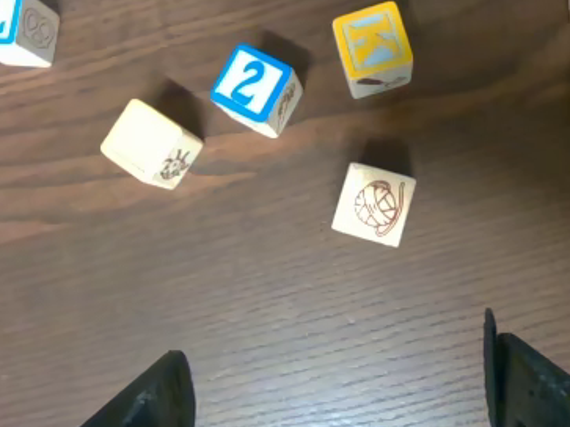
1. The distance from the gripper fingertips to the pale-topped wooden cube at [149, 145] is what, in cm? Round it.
The gap from the gripper tips to the pale-topped wooden cube at [149, 145] is around 17 centimeters.
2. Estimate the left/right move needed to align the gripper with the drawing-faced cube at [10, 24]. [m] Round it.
The lateral move that lines the hand up with the drawing-faced cube at [10, 24] is 0.16 meters to the left.
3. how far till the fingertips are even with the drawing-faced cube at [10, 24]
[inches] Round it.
The remaining forward travel before the fingers are even with the drawing-faced cube at [10, 24] is 7 inches.
